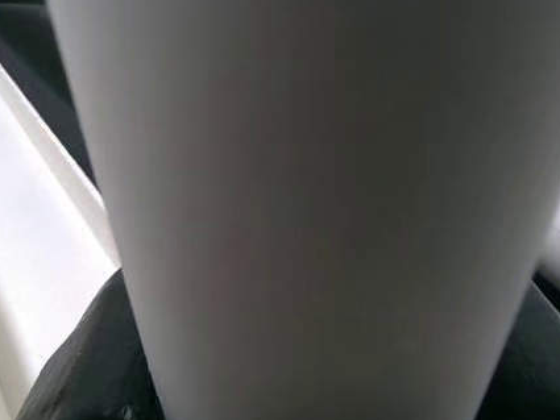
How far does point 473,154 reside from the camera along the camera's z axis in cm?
4.9

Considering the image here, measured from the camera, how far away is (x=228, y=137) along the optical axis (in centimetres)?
4.7

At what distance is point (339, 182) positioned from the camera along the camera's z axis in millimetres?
49

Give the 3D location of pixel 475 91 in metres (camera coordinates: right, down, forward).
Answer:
(0.016, -0.010, 0.046)

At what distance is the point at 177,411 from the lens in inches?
2.32

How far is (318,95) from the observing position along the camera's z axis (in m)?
0.04

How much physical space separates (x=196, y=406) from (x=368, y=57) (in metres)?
0.04

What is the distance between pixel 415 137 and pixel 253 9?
0.02m

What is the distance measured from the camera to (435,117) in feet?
0.15

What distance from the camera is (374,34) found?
43 mm

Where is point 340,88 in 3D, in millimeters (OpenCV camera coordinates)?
(5, -10, 45)

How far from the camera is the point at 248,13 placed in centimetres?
4.2

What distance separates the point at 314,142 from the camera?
4.7cm

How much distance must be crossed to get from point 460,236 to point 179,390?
33mm

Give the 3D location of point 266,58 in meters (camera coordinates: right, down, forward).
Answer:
(-0.001, -0.012, 0.043)
